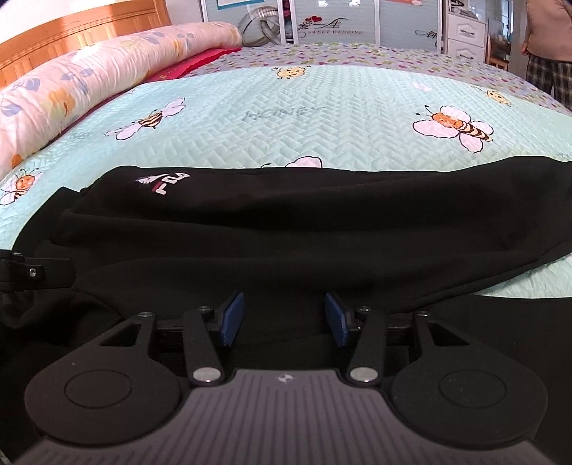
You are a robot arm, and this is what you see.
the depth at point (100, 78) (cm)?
Approximately 51.1 cm.
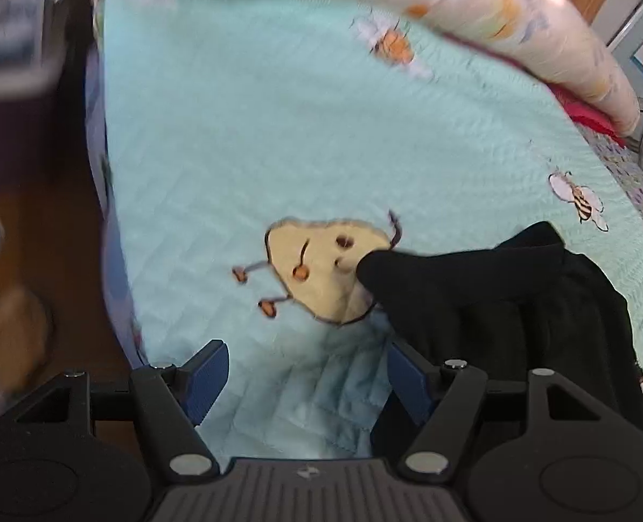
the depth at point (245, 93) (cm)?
Approximately 28.9 cm.
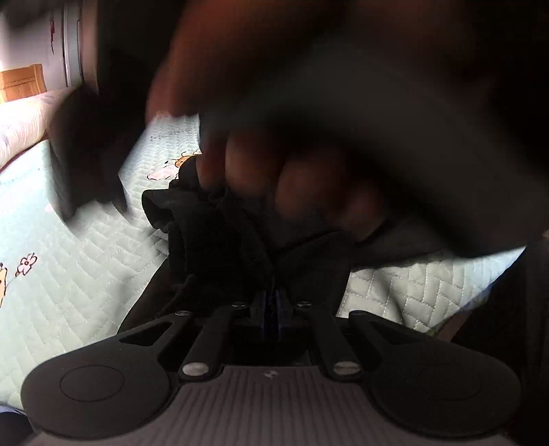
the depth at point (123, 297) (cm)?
Approximately 16.8 cm.
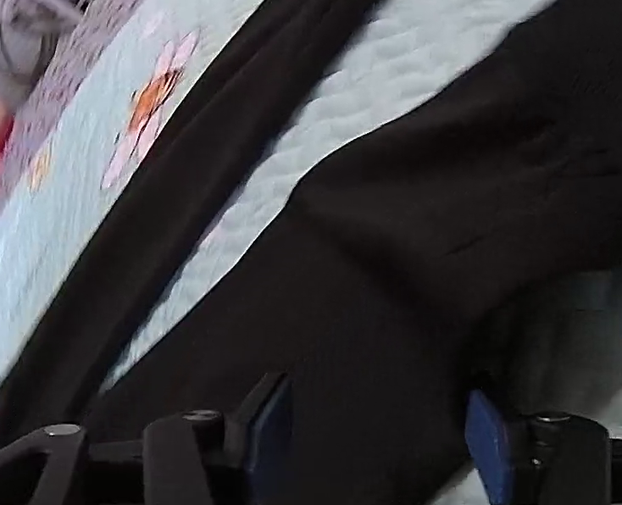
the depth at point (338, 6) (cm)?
Approximately 31.3 cm.
